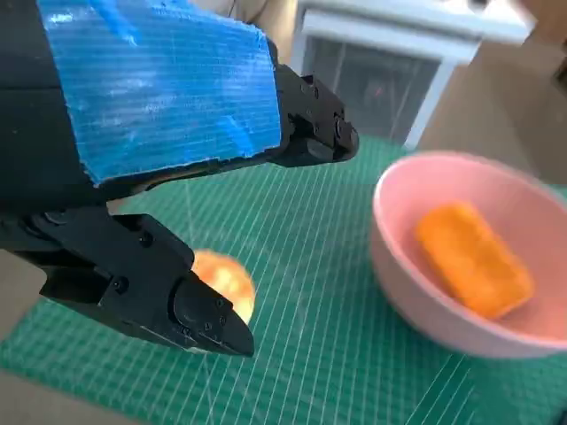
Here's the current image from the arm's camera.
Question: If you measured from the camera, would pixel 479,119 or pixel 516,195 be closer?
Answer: Pixel 516,195.

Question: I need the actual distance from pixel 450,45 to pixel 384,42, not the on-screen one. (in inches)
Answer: 8.4 inches.

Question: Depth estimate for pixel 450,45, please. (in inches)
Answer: 44.6 inches.

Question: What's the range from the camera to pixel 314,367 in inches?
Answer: 10.7 inches.

